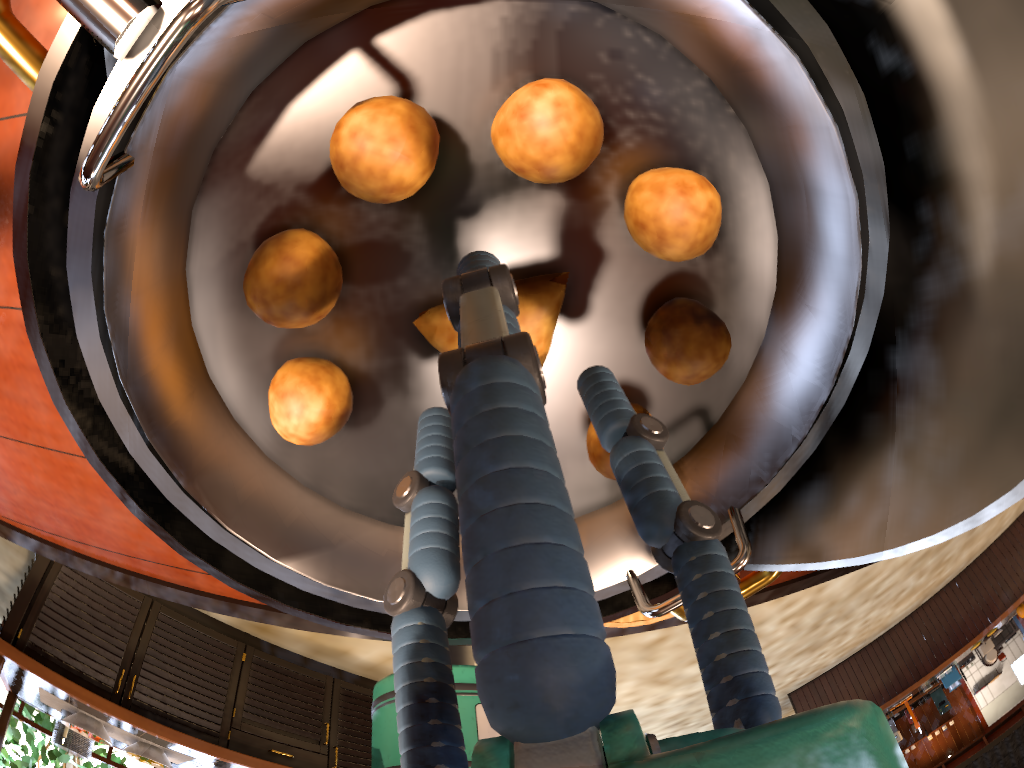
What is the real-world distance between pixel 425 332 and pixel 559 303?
0.182ft

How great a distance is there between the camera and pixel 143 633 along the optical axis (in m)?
1.752

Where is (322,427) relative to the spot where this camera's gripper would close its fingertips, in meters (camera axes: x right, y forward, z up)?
(-0.078, 0.019, -0.020)

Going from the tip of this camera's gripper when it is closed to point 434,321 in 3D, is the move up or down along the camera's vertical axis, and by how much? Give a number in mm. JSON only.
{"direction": "up", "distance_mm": 24}

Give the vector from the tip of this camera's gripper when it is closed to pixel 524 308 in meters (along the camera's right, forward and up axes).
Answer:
(0.006, 0.015, 0.028)

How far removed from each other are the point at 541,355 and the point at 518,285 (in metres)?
0.031

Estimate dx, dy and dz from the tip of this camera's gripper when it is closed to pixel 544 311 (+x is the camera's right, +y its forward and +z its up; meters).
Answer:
(0.014, 0.015, 0.027)

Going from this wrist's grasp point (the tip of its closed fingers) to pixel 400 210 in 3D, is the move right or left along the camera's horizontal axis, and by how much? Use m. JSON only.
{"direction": "left", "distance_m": 0.043}

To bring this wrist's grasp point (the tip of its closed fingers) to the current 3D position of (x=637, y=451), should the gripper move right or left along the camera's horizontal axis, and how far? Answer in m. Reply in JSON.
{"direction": "right", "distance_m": 0.041}

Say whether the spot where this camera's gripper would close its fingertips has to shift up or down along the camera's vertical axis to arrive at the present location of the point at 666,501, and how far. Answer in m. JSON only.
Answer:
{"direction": "down", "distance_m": 0.034}

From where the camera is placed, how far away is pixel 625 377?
0.239 m

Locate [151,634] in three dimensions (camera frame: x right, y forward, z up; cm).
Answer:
(-183.4, 178.5, -127.4)

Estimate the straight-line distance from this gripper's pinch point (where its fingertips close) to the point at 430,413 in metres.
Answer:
0.036

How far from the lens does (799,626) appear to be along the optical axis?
3162mm

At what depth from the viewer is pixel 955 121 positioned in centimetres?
10.3

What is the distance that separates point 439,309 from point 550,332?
0.046 m

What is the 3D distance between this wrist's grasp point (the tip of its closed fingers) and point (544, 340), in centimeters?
3.3

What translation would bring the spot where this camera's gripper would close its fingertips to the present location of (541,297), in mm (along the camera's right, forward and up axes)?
(13, 15, 33)

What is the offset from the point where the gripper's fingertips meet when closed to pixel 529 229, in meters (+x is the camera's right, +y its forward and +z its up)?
(0.008, 0.016, 0.061)

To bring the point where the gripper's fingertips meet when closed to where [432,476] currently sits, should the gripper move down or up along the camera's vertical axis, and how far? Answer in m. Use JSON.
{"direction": "down", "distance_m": 0.033}
